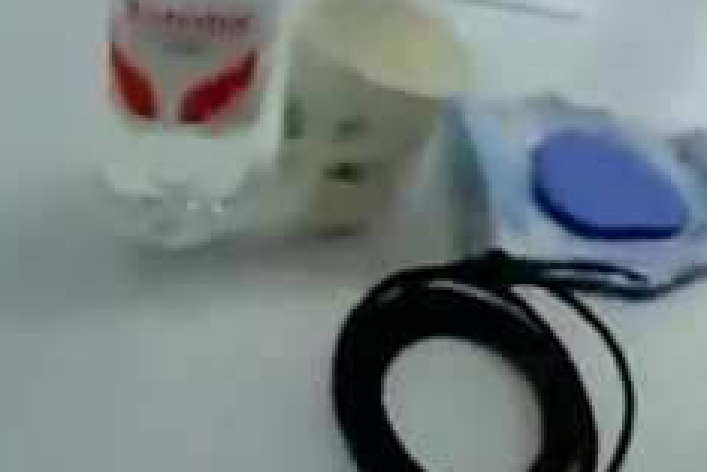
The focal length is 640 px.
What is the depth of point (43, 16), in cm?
29.7
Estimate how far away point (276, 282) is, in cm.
24.1
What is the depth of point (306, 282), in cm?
24.6
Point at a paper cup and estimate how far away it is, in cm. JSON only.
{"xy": [400, 92], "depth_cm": 20.7}
